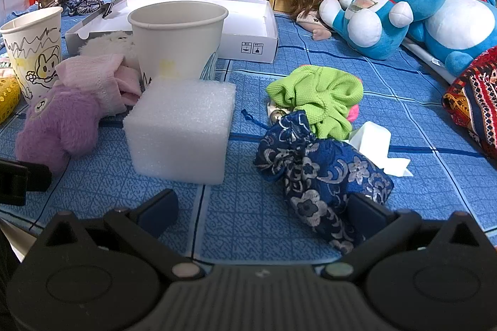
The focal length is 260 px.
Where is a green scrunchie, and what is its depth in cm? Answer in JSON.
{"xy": [316, 97], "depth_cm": 18.8}
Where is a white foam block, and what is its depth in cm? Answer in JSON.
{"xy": [185, 125], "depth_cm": 14.2}
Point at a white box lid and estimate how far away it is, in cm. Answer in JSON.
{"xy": [253, 23], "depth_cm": 44.1}
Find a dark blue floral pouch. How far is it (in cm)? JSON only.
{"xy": [323, 175], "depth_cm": 15.0}
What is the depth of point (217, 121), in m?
0.148
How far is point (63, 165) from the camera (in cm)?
15.0
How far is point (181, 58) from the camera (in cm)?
16.7
